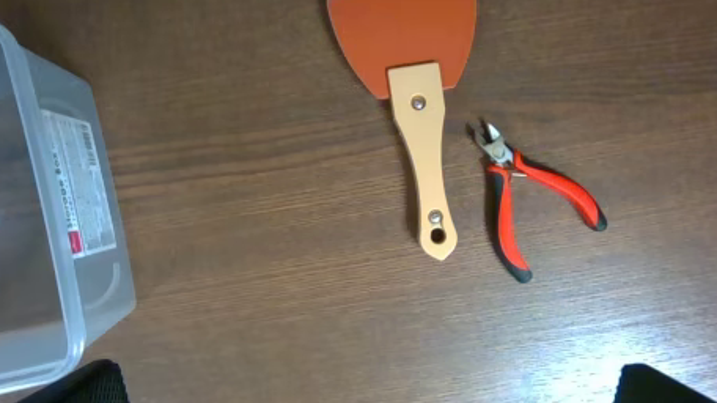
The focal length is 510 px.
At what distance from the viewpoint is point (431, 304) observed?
0.357 metres

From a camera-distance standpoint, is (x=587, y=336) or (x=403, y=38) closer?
(x=403, y=38)

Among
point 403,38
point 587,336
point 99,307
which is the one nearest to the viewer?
point 99,307

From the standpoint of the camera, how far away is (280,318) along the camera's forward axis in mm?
357

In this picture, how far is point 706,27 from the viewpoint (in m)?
0.353

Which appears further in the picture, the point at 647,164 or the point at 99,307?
the point at 647,164

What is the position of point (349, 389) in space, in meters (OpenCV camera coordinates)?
(-0.006, 0.132, 0.359)

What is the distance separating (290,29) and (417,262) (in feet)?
0.600

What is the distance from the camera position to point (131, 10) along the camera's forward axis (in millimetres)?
349

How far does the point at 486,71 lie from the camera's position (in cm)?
35.2

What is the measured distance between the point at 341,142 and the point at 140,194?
0.143 meters

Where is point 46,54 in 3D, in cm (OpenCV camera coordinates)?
(-21.4, -10.1, 35.0)

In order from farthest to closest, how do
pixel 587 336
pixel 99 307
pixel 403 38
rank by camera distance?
1. pixel 587 336
2. pixel 403 38
3. pixel 99 307

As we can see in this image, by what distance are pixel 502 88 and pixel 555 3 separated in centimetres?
7.0

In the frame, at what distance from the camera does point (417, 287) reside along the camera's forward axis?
0.357m

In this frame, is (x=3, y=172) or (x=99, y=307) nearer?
(x=99, y=307)

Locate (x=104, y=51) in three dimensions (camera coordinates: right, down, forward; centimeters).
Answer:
(-17.4, -10.3, 35.0)

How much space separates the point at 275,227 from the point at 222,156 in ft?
0.200

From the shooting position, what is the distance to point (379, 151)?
13.90 inches

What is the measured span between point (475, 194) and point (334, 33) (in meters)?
0.148

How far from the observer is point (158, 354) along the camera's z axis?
14.05 inches

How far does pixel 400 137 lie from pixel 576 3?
0.155m

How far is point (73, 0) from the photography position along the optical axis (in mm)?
349
